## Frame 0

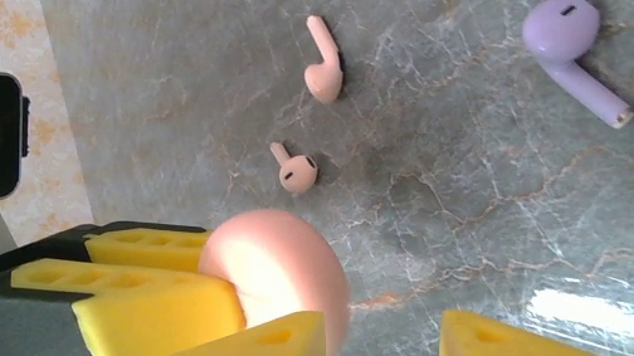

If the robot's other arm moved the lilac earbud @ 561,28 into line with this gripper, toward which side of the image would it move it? left
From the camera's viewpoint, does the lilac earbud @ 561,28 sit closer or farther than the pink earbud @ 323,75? closer
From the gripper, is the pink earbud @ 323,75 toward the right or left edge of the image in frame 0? left
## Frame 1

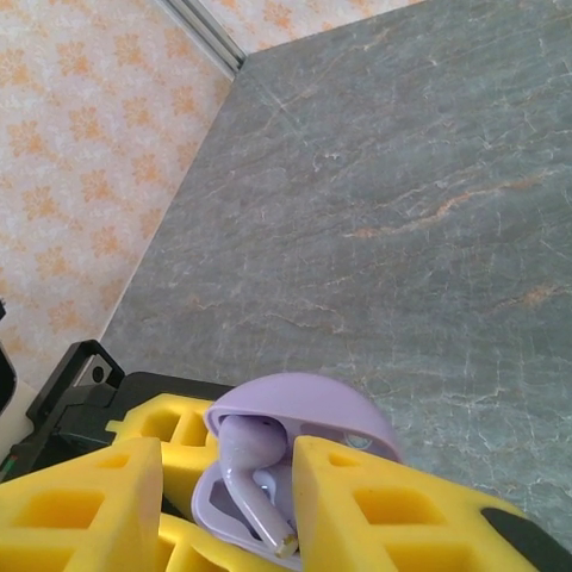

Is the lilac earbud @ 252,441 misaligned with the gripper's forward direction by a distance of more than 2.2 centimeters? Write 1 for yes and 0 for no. 0
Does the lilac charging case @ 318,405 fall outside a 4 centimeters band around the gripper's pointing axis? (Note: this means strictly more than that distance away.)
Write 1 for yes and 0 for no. 0
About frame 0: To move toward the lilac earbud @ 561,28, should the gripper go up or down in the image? up
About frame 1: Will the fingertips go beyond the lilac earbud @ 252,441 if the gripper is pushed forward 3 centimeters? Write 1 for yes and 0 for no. 1
